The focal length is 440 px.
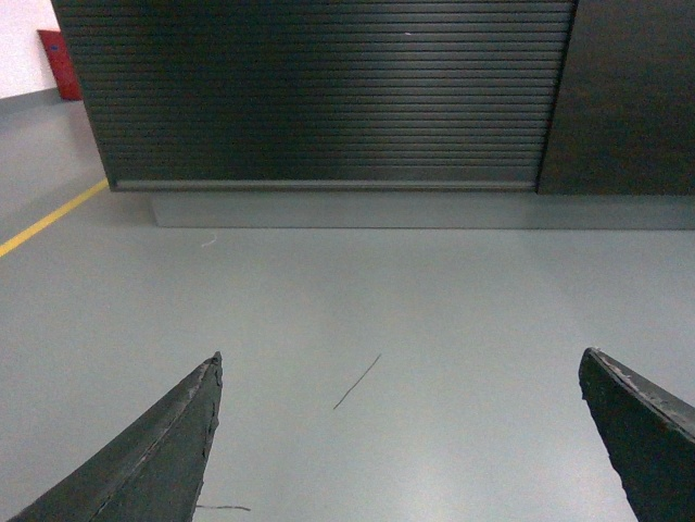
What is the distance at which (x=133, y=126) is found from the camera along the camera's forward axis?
1.267 m

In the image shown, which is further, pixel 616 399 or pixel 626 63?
pixel 626 63

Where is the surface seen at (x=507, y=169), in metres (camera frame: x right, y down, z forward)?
(0.448, -0.297, 1.289)

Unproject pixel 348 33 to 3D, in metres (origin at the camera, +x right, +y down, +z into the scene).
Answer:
(-0.022, -0.611, 1.123)

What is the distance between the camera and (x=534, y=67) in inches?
45.25

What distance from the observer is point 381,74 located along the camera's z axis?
3.845ft

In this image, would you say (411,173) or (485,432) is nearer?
(485,432)

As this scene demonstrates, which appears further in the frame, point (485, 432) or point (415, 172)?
point (415, 172)

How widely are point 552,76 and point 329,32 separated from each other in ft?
1.973

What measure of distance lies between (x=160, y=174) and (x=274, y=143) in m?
0.379

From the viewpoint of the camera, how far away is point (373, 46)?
44.75 inches

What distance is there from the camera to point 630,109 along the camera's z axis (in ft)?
3.875

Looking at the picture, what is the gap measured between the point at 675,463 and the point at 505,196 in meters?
1.401

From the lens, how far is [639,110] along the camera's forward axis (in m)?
1.180

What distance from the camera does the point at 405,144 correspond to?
1262 millimetres

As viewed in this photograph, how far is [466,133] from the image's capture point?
1242 millimetres

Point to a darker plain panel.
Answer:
(635, 91)

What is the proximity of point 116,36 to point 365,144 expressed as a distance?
0.718m
